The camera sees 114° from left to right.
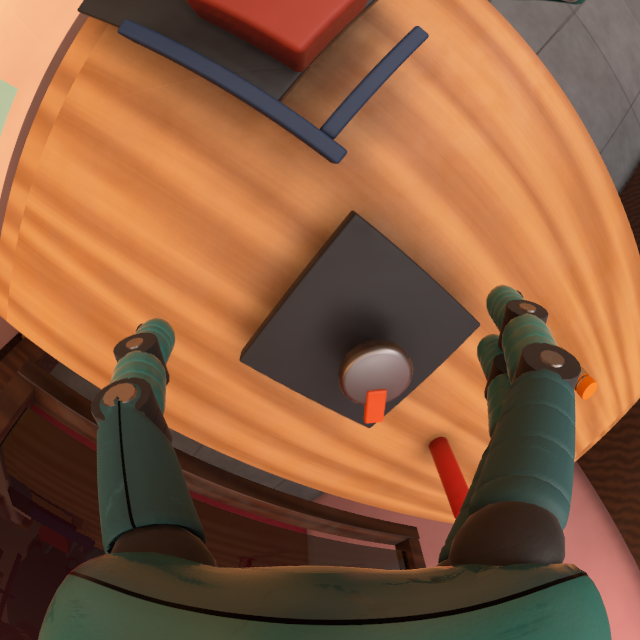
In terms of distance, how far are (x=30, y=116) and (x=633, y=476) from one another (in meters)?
1.53

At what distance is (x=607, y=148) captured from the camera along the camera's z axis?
2.611 feet

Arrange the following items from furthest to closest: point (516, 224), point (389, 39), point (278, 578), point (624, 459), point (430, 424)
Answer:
point (624, 459) > point (430, 424) > point (516, 224) > point (389, 39) > point (278, 578)

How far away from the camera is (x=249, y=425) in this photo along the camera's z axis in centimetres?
32.6

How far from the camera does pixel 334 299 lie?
22.2cm

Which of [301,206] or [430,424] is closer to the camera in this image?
[301,206]

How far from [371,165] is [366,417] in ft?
0.59

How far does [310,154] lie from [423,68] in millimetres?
109

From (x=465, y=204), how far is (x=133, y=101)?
26.8 cm

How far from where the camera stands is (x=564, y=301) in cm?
27.8

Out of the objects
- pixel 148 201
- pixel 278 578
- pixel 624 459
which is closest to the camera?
pixel 278 578

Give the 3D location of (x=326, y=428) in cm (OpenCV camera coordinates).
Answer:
(0.7, 11.7, 33.5)

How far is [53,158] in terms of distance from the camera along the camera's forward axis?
0.18 meters

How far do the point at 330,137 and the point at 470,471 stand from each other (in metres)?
0.47

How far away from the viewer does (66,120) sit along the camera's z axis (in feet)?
0.54

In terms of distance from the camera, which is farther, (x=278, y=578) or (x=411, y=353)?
(x=411, y=353)

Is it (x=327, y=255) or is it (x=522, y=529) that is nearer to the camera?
(x=522, y=529)

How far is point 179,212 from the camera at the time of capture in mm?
217

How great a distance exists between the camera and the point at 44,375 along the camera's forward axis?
30.7cm

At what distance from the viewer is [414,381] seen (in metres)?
0.26

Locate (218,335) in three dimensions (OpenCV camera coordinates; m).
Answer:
(-0.088, 0.013, 0.270)

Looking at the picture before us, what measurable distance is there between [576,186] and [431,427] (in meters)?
0.30

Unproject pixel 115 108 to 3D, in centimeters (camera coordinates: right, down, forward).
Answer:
(-15.3, -15.8, 17.0)
